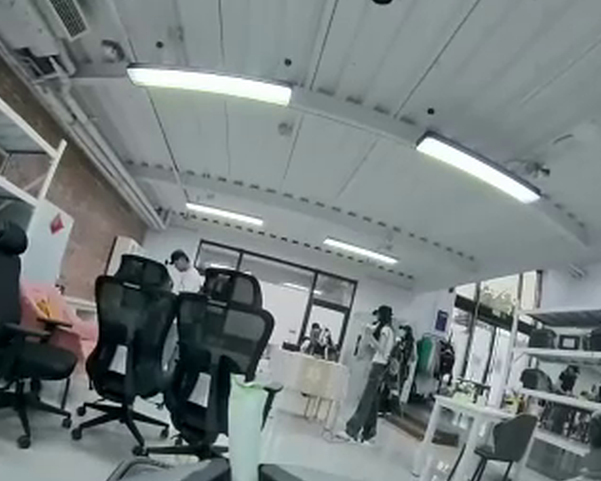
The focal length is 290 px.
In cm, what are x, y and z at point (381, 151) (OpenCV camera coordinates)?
(81.2, -90.6, 299.5)

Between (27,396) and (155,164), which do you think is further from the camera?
(155,164)

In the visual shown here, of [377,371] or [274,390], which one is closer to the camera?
[274,390]

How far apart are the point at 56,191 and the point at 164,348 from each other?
257.2 centimetres

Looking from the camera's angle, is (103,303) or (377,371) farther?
(377,371)

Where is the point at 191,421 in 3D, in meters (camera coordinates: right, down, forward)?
(-0.498, 0.839, 1.093)

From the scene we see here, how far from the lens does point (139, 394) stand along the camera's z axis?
1.267m

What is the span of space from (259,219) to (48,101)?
3.076 m

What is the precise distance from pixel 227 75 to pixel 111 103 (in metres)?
1.748

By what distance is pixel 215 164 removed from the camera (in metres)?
3.768

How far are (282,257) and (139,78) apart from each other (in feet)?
11.223

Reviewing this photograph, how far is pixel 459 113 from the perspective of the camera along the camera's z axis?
7.497 feet

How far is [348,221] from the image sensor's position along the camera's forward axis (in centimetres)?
435.7

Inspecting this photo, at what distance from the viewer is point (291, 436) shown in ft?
7.565

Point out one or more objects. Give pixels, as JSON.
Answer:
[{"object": "pale green-white straw", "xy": [248, 468]}]

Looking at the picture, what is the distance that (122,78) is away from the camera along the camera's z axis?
2129mm

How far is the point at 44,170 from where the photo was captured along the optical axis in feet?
7.505

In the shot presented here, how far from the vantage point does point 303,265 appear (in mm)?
4863
